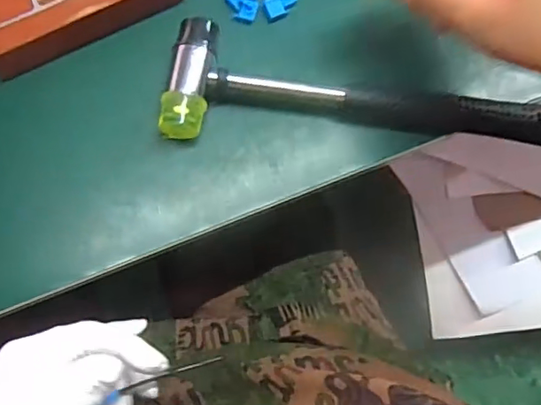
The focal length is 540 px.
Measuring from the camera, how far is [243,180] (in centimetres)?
36.4

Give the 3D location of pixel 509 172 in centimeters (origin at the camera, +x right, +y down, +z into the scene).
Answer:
(35.0, -3.6, 94.9)

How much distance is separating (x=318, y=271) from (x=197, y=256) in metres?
0.15

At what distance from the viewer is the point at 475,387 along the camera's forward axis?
45.15 inches

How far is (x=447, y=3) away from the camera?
0.31 m

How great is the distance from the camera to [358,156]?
37.9cm

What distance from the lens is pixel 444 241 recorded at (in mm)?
880

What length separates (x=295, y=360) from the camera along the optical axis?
39.5 centimetres

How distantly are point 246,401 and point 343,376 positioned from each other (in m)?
0.09

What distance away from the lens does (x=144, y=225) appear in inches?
13.70

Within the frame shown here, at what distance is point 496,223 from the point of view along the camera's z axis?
0.88 meters

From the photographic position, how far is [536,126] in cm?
39.1

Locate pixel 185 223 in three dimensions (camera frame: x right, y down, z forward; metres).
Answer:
(-0.058, 0.015, 0.351)

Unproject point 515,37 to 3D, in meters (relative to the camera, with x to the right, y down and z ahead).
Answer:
(0.109, -0.075, 0.299)
